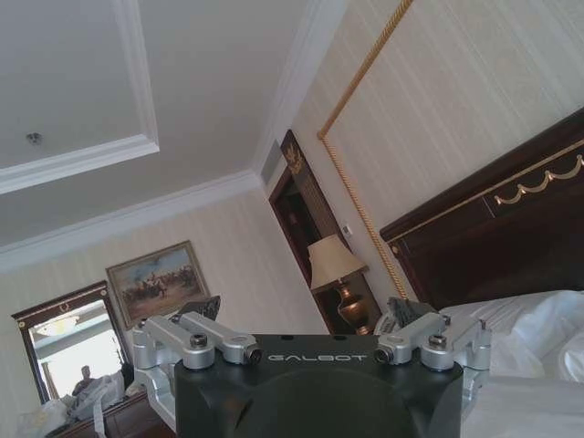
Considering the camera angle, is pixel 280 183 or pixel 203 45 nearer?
pixel 203 45

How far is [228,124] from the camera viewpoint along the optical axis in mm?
2940

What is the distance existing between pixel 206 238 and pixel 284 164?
113.5 cm

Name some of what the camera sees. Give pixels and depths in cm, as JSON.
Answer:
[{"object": "lamp", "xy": [335, 273], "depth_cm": 236.0}]

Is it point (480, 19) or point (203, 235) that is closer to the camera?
point (480, 19)

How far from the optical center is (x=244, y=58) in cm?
228.1

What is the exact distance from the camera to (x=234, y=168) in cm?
380.1

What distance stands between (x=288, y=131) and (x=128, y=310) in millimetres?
2174

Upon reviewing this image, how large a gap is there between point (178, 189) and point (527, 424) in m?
3.473

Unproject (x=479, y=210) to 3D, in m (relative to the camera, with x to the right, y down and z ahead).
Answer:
(0.807, -0.046, 1.501)

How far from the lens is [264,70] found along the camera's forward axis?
97.73 inches

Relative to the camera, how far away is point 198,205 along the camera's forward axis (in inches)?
148.53

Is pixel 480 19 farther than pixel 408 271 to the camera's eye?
No

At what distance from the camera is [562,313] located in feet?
3.848

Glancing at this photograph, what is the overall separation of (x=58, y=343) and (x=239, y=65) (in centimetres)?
273.5

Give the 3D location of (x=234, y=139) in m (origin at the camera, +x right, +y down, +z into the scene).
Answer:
(-0.481, -0.740, 3.225)

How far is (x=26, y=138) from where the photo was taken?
2214 millimetres

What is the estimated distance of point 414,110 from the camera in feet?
5.594
